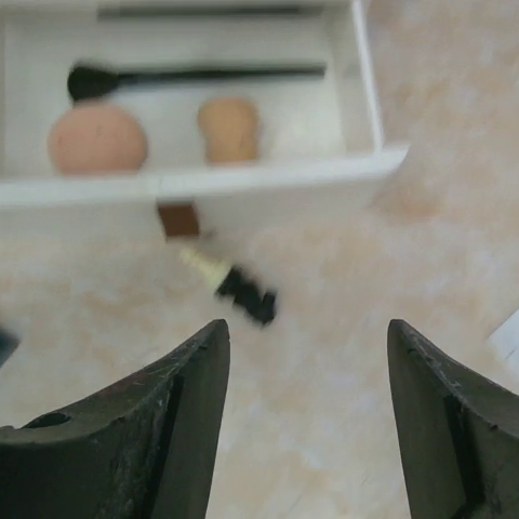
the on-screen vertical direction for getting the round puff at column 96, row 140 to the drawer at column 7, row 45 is up
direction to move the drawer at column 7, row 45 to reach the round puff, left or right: right
